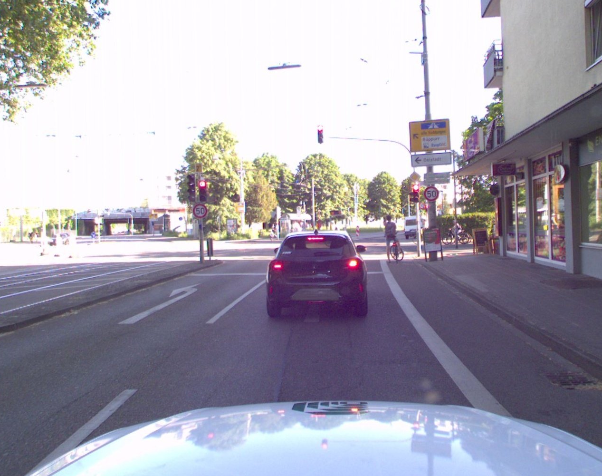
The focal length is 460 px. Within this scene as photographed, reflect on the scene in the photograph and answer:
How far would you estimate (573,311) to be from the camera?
6695mm

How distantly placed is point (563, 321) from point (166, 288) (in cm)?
888

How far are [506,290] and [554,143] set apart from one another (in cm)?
472

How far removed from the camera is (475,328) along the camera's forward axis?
6573 millimetres

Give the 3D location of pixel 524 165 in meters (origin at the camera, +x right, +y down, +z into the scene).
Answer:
(7.04, -2.24, 14.07)

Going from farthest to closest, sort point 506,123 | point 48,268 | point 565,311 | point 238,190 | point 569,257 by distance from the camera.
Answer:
point 238,190 > point 48,268 > point 506,123 > point 569,257 > point 565,311

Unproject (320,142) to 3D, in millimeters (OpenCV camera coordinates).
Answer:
(956, -4324, 21006)

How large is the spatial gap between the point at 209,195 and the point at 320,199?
21.7 meters

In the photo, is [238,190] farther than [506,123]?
Yes

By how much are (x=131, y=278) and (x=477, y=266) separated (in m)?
10.5

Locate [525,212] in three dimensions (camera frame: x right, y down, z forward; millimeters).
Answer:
(6939, -762, 13837)

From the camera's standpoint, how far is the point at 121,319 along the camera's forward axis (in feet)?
26.1

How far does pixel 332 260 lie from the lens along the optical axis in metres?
7.36

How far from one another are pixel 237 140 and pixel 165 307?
5426cm

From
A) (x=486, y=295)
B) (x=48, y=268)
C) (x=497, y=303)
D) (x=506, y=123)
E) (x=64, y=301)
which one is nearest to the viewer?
(x=497, y=303)

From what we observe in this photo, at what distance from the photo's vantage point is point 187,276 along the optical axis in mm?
14607

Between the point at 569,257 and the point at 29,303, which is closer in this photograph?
the point at 29,303

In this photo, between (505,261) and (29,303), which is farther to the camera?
(505,261)

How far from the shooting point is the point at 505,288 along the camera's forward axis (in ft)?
29.7

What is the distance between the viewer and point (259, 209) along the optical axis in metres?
63.3

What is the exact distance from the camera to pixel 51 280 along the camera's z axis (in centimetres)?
1464

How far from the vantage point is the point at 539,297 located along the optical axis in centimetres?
789

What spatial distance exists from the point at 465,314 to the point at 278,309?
3095mm
